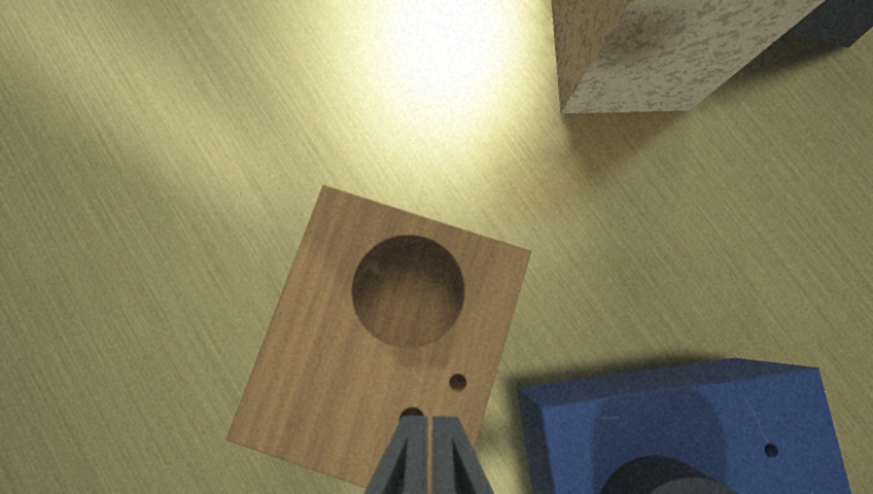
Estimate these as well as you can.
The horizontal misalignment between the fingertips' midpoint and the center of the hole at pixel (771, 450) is 100 mm.
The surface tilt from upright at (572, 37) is 0°.
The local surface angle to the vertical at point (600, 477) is 89°.
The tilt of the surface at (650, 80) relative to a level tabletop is 90°.
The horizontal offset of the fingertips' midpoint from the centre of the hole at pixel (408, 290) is 36 mm.
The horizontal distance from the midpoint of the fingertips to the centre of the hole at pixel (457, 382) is 12 mm.
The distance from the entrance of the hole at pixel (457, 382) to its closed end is 5 mm.
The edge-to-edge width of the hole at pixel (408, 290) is 32 mm.
